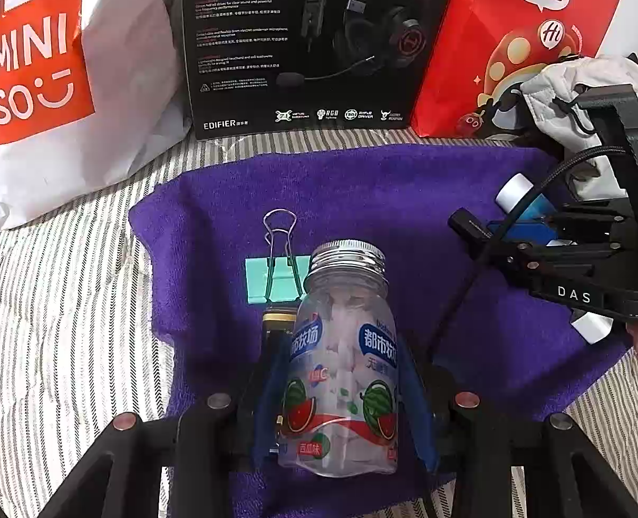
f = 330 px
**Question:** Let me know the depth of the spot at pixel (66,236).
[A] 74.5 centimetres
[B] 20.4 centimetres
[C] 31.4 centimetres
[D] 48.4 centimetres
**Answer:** B

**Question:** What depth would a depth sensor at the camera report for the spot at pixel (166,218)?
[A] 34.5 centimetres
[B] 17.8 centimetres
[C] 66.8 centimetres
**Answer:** B

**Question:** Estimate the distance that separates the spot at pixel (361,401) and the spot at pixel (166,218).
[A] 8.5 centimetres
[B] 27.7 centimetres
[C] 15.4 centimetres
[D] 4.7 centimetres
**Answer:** C

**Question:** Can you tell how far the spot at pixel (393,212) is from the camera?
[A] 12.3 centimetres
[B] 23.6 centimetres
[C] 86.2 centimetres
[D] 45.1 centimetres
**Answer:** B

